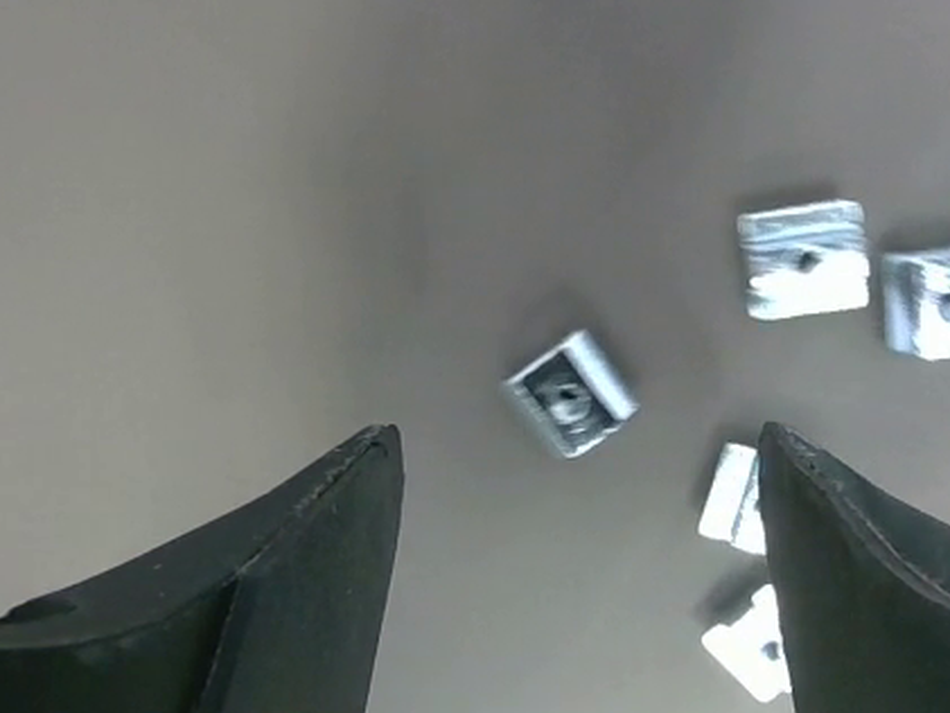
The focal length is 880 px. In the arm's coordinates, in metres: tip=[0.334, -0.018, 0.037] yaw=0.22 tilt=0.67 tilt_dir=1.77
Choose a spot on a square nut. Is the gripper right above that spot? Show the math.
Square nut: at (572, 393)
Where the gripper would land: (576, 416)
Error right in the picture ≈ -0.001 m
Error up in the picture ≈ 0.004 m
Picture right, in the arm's axes = (cos(yaw), sin(yaw)) = (cos(0.22), sin(0.22)) = (0.976, 0.218)
Picture up, in the arm's axes = (-sin(yaw), cos(yaw)) = (-0.218, 0.976)
Move = error right × picture right + error up × picture up = -0.001 × (0.976, 0.218) + 0.004 × (-0.218, 0.976) = (-0.002, 0.004) m
Target = tip + move = (0.334, -0.018) + (-0.002, 0.004) = (0.332, -0.014) m
Length of the move = √((-0.002)² + 0.004²) = 0.004 m
Lined up (within 0.02 m)? 0.004 < 0.02, so yes
